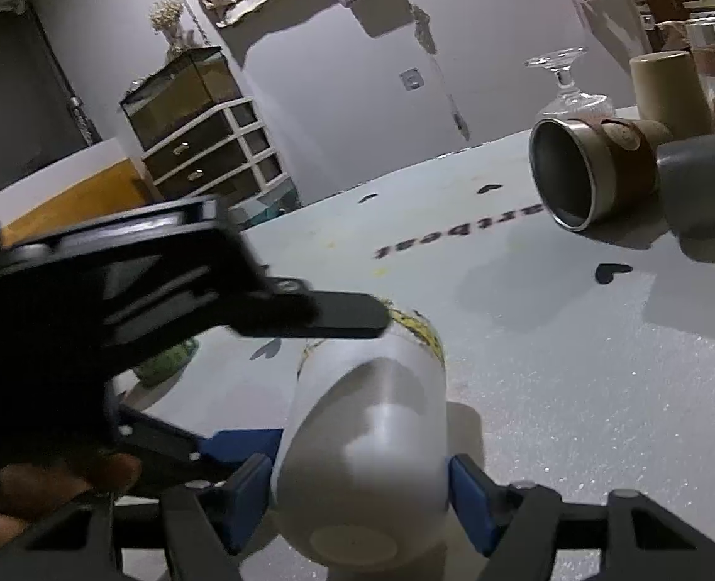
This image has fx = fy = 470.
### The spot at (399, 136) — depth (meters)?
1.30

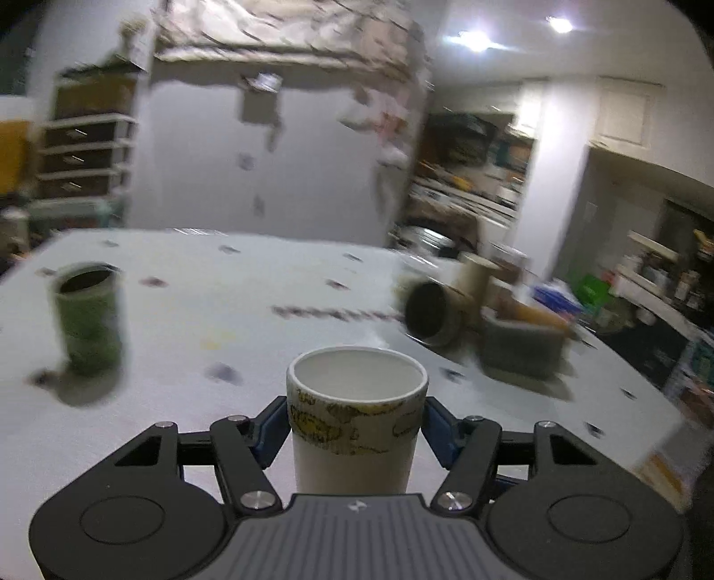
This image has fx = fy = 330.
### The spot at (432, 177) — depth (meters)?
3.14

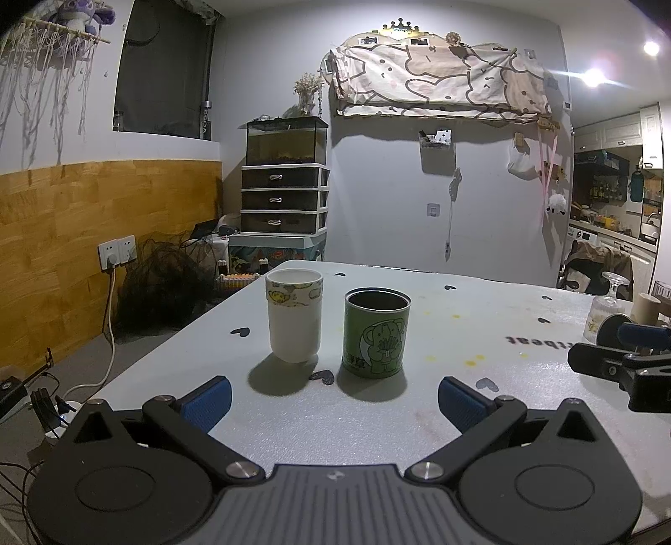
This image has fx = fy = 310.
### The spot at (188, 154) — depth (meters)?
1.14

